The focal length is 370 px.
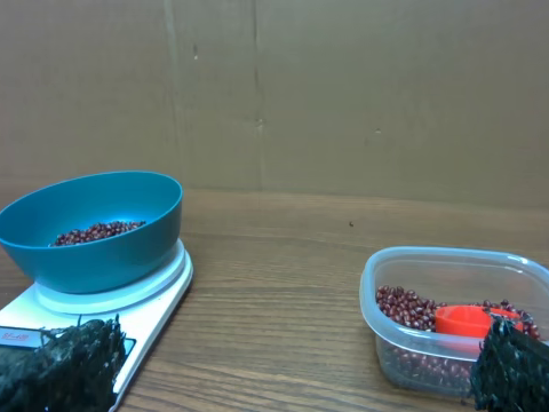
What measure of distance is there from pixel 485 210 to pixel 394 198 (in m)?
0.141

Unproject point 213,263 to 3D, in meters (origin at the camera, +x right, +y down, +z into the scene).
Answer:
(-0.073, 0.070, 0.457)

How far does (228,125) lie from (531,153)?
477mm

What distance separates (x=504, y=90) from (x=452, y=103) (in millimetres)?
73

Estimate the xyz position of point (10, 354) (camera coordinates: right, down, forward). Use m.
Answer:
(-0.214, 0.121, 0.319)

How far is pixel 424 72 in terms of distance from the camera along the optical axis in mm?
522

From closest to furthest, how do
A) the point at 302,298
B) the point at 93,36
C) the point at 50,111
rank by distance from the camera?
the point at 302,298
the point at 93,36
the point at 50,111

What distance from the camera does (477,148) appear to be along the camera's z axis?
54.5 centimetres

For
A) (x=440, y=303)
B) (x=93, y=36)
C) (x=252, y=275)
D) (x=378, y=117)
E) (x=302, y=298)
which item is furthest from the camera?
(x=93, y=36)

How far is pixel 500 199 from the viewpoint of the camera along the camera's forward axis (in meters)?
0.566

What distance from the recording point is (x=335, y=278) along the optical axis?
41.7 centimetres

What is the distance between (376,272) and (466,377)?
0.336 feet

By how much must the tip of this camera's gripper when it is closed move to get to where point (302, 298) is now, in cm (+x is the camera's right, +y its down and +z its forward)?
(2.3, 6.2, 29.5)

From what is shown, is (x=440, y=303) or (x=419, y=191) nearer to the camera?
(x=440, y=303)

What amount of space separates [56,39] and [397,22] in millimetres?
542

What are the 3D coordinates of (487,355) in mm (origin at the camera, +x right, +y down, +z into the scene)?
(54, 38, 90)

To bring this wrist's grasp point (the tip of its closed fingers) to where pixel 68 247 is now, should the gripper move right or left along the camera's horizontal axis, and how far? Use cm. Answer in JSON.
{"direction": "left", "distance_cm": 16.9}

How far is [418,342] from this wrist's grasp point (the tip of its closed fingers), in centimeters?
17.9

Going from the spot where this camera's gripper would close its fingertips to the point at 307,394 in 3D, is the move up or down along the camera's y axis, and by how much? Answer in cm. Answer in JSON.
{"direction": "down", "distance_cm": 11.2}

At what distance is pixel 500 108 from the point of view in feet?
1.692

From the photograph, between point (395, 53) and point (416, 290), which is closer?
point (416, 290)

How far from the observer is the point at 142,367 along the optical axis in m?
0.321

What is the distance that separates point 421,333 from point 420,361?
26 millimetres

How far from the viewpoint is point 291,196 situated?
63.0cm

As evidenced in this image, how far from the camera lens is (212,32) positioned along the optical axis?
0.571 m

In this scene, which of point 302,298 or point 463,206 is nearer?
point 302,298

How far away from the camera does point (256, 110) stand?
1.975ft
